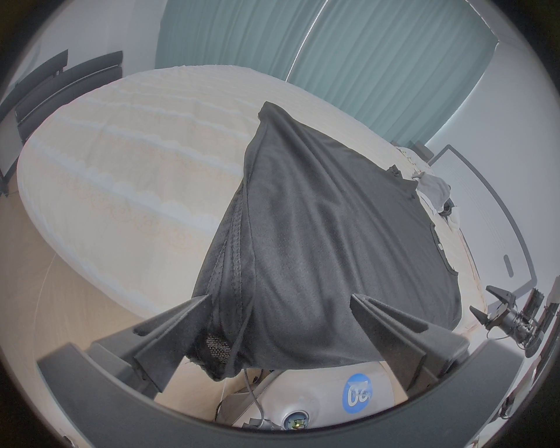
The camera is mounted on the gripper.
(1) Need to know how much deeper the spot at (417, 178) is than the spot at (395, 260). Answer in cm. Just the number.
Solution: 40.4
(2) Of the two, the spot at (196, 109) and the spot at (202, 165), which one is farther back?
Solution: spot at (196, 109)
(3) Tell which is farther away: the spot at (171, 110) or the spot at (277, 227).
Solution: spot at (171, 110)
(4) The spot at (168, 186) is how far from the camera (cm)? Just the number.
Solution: 11.5
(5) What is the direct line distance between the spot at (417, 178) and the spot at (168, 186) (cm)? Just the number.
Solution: 93.8
